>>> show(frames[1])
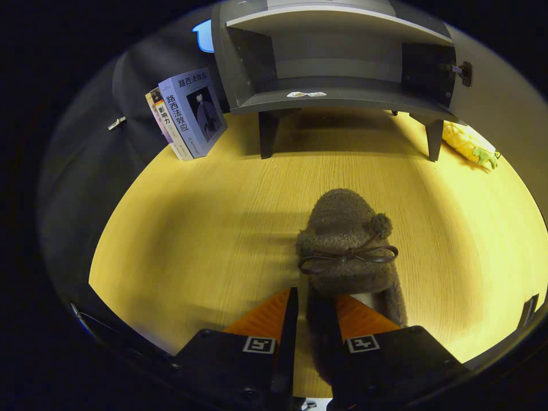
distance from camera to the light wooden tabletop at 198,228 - 27 cm
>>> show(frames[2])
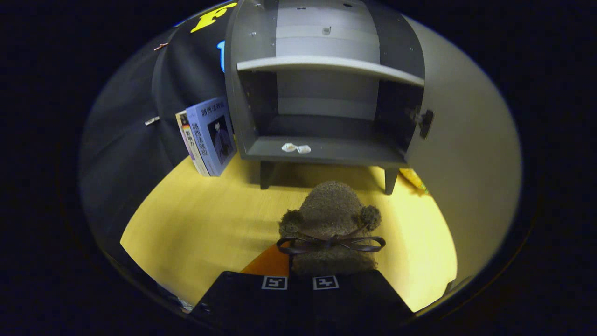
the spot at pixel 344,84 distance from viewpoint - 40 cm
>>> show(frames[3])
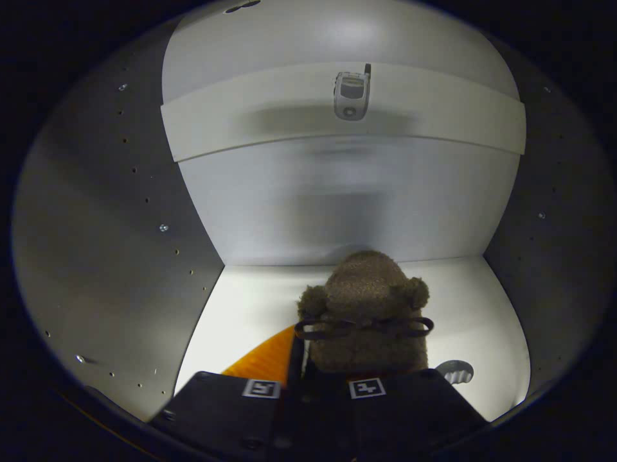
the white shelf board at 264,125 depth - 14 cm
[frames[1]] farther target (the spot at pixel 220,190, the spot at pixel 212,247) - the spot at pixel 220,190
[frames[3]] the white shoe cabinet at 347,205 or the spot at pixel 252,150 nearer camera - the spot at pixel 252,150
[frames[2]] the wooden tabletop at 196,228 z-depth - 26 cm
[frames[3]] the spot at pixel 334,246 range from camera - 21 cm
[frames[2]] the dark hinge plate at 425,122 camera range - 18 cm
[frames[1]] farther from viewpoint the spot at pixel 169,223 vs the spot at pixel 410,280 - the spot at pixel 169,223
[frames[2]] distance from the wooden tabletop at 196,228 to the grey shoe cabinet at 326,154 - 34 cm
